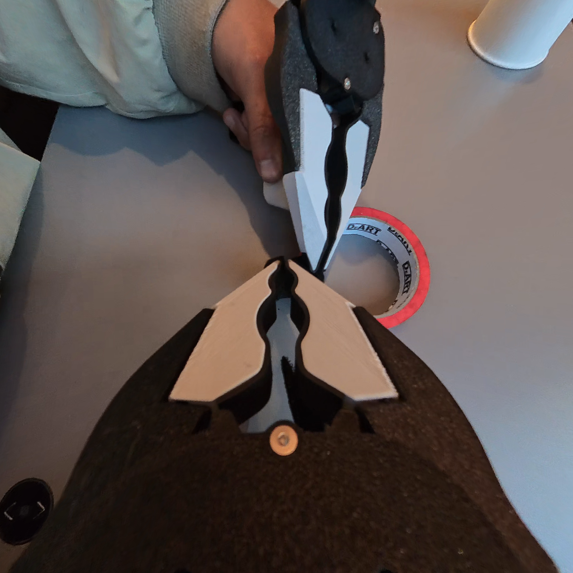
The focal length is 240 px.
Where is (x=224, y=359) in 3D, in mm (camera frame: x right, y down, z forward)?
(-19, 23, 74)

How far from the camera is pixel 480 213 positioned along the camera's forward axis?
0.720 feet

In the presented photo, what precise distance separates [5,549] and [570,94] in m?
0.615

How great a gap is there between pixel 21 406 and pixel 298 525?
0.232m

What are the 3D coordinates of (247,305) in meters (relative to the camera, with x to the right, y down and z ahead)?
(-0.015, 0.008, 0.096)

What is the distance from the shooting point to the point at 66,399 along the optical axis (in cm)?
17.1

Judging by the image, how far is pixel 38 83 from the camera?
0.210 metres

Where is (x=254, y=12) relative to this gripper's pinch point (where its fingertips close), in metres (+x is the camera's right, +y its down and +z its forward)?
(-0.020, -0.161, 0.003)

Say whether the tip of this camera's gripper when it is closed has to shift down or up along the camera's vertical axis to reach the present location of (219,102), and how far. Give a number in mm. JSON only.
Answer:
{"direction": "up", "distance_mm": 142}

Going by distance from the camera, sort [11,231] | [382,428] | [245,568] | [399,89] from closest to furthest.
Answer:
1. [245,568]
2. [382,428]
3. [11,231]
4. [399,89]

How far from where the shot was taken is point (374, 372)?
70 mm

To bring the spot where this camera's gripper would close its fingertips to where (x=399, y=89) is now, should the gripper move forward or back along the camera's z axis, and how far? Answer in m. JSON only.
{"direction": "forward", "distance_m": 0.107}

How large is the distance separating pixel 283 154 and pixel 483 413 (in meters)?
0.225

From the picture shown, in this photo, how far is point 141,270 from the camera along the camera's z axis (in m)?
0.199

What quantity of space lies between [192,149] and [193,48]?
7.5cm

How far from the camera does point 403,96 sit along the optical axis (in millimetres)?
257

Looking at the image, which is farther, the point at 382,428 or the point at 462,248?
the point at 462,248

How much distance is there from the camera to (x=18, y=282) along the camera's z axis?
0.193 metres

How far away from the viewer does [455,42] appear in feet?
0.919

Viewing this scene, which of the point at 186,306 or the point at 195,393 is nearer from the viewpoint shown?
the point at 195,393

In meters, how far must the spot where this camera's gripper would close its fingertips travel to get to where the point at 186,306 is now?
0.094

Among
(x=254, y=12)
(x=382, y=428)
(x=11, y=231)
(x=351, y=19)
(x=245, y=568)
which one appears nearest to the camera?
(x=245, y=568)

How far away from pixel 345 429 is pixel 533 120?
1.224 ft

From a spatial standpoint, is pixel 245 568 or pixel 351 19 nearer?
pixel 245 568

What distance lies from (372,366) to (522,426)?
0.191m

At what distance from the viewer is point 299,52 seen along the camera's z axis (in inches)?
4.84

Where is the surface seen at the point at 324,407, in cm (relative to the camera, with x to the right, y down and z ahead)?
(1.1, 3.5, 7.1)
